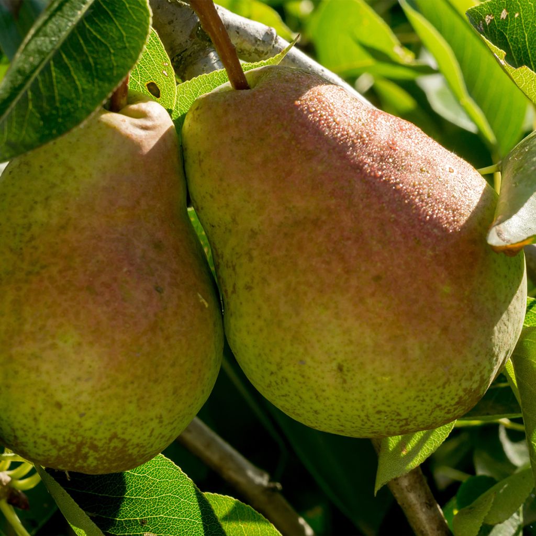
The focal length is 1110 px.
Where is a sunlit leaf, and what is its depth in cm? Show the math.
Position in the image: (155, 73)
Endpoints: (151, 28), (172, 117)
Apparent size = √((172 − 151)² + (117 − 28)²) = 91 px
Real size ≈ 2.2 cm
Depth = focal length × real size ÷ apparent size = 1110 × 2.2 ÷ 91 = 26.8 cm
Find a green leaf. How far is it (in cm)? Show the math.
Position in the image: (211, 84)
Endpoints: (174, 111), (294, 41)
Apparent size = √((294 − 174)² + (111 − 41)²) = 139 px
Real size ≈ 3.4 cm
Depth = focal length × real size ÷ apparent size = 1110 × 3.4 ÷ 139 = 27.2 cm
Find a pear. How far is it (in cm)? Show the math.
Position in the image: (348, 257)
Endpoints: (227, 85), (461, 415)
Apparent size = √((461 − 227)² + (415 − 85)²) = 405 px
Real size ≈ 8.6 cm
Depth = focal length × real size ÷ apparent size = 1110 × 8.6 ÷ 405 = 23.6 cm
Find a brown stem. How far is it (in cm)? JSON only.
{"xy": [120, 96], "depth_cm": 25.0}
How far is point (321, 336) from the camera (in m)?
0.229
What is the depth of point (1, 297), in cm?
22.6
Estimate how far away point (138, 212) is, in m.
0.241
